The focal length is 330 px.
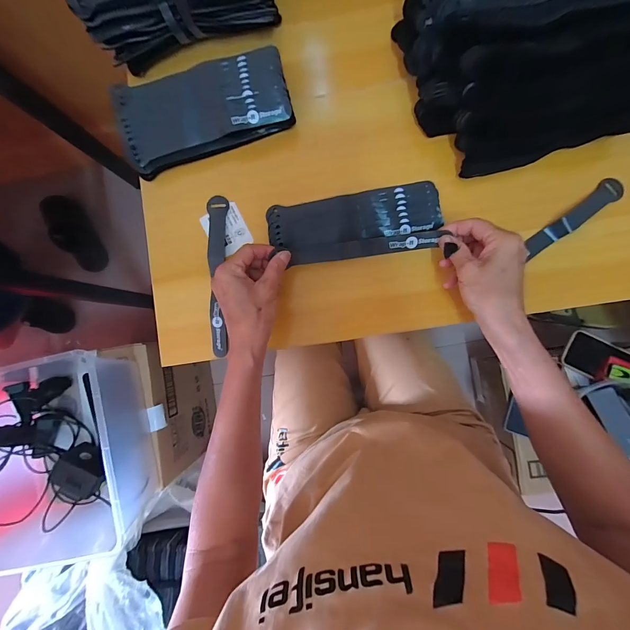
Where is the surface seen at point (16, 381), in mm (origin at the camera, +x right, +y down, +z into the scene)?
(-577, 129, 633)

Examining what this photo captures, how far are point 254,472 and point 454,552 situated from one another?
0.644ft

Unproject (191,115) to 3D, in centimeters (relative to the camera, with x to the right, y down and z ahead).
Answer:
(-14.4, -23.4, 38.3)

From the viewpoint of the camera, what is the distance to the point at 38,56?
583mm

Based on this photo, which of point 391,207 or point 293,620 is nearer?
point 293,620

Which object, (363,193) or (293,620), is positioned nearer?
(293,620)

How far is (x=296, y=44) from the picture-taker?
0.409 metres

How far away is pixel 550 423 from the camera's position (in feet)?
0.988

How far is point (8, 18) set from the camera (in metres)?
0.529

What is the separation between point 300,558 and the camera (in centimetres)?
22.2

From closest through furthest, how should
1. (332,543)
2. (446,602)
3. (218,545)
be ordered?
(446,602) → (332,543) → (218,545)

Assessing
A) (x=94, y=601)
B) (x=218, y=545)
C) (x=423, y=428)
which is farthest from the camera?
(x=94, y=601)

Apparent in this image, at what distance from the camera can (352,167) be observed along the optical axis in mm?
420

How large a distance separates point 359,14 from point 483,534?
54.8cm

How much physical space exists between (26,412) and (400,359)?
2.215 feet

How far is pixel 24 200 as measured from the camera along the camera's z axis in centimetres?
111.5

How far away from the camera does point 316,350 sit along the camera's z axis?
18.78 inches

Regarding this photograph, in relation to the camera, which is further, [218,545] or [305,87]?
[305,87]

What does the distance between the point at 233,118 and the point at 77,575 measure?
0.861 meters

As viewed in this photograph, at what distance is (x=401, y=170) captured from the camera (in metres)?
0.406

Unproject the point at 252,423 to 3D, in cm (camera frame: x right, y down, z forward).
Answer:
(-6.2, 10.9, 32.9)

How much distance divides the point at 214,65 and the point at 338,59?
0.151 m

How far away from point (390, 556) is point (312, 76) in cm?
49.4
